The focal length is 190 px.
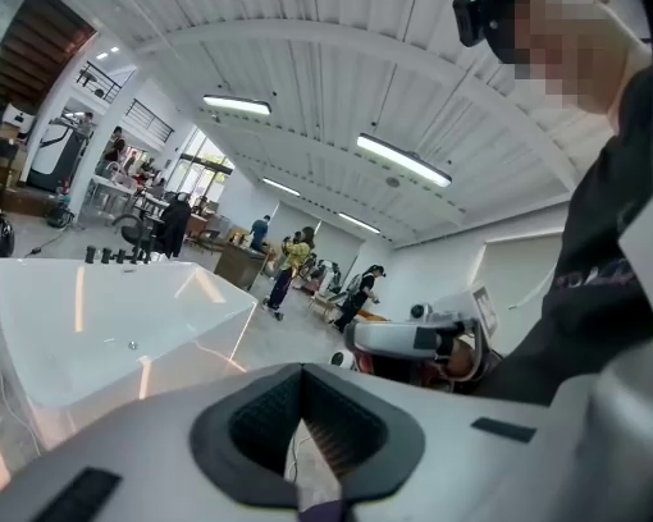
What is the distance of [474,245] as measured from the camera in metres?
2.722

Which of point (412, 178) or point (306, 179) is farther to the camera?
point (306, 179)

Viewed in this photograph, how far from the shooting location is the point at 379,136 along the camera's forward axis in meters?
2.205

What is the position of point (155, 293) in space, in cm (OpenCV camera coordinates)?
(-112.7, 20.9, 98.5)

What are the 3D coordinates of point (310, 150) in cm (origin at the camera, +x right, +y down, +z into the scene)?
(-21.8, -175.6, 284.5)

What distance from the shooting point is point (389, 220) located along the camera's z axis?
468.8cm

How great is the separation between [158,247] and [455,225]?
4451mm

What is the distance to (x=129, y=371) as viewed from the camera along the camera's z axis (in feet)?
1.082

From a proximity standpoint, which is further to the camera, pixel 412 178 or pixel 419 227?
pixel 419 227

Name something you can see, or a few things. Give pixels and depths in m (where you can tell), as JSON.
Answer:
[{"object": "stopper", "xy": [132, 344], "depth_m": 0.747}, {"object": "tub", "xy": [68, 329]}]

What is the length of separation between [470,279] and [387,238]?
2.511m

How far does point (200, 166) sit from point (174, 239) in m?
3.794

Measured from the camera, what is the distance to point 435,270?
3375 millimetres

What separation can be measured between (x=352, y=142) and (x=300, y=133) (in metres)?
0.890

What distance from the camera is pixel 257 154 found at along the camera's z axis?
4131 millimetres

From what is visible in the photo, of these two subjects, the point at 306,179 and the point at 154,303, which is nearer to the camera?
the point at 154,303

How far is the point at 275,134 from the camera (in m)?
2.826

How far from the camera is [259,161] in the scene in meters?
4.546
